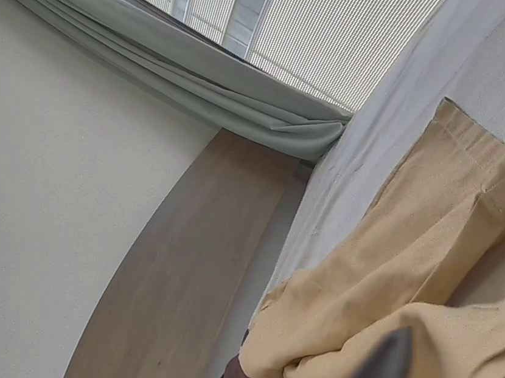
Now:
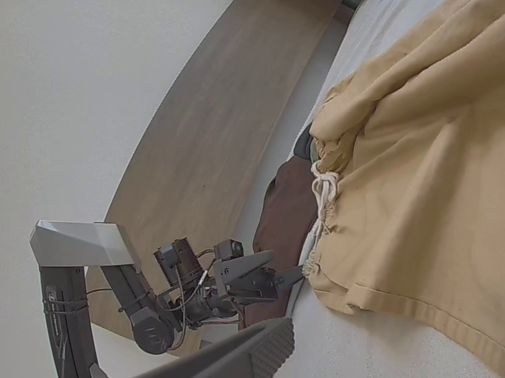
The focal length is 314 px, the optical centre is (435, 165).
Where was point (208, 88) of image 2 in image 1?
[164, 258]
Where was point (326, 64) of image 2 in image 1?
[285, 229]
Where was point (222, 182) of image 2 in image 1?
[178, 360]
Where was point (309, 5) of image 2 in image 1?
[267, 168]
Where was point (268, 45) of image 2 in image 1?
[225, 212]
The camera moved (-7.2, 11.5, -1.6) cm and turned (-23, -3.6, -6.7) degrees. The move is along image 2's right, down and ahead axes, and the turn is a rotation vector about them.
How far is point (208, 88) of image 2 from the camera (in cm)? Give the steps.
Match in image 1: (164, 258)
Lens distortion: too large to triangulate
Depth by eye ~ 90.9 cm
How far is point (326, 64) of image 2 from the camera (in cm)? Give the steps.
Match in image 1: (285, 229)
Lens distortion: too large to triangulate
Depth by eye ~ 116.8 cm
